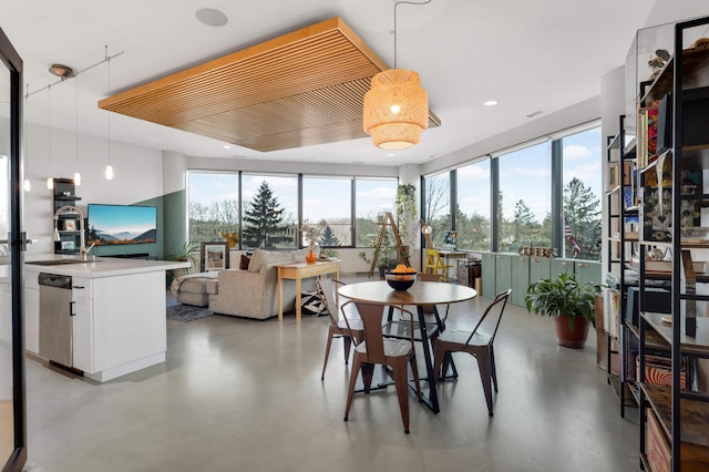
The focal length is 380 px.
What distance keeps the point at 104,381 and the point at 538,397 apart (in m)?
3.35

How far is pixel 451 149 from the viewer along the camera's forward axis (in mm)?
7820

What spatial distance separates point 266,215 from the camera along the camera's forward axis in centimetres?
914

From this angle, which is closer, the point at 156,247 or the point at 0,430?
the point at 0,430

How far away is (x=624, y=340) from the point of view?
2436mm

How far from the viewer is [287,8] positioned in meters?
2.80

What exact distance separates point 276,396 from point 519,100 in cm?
454

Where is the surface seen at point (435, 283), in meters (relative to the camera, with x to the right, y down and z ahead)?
(0.77, 0.45, 3.57)

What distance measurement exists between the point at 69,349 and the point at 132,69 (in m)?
2.77

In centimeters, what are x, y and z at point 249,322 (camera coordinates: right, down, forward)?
(-137, 113, 491)

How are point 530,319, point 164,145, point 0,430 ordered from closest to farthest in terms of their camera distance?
1. point 0,430
2. point 530,319
3. point 164,145

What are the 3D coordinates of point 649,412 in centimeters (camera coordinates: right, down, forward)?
(138, 83, 176)

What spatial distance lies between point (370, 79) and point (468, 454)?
10.4 feet

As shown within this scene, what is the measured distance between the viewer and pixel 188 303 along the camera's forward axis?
231 inches

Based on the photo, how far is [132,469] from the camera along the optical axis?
193 centimetres

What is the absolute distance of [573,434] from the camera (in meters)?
2.23

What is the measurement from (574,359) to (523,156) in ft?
12.5

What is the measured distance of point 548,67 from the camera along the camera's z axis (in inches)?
153

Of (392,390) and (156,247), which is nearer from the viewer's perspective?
(392,390)

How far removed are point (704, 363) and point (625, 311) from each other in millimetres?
443

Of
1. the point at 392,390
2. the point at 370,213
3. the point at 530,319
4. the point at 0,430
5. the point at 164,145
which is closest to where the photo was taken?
the point at 0,430

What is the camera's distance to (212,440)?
2.18m

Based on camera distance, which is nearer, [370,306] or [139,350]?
[370,306]
